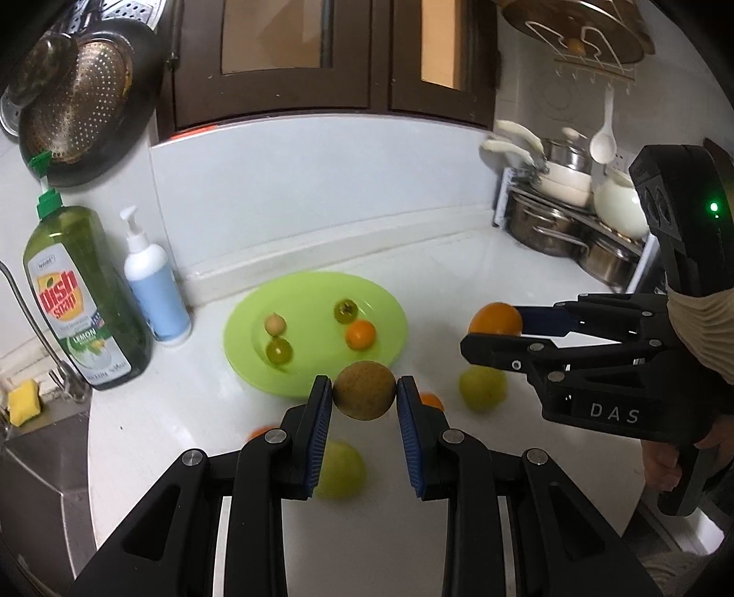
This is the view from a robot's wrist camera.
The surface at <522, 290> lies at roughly 43.5 centimetres from the camera.
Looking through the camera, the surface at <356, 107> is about 41.0 centimetres away.
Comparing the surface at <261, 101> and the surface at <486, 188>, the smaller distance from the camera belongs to the surface at <261, 101>.
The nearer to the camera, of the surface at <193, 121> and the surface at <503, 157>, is the surface at <193, 121>.
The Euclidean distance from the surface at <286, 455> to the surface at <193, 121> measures 45.1 centimetres.
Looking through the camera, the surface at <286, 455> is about 7.2 centimetres away.
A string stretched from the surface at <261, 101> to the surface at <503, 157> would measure 57.8 centimetres.
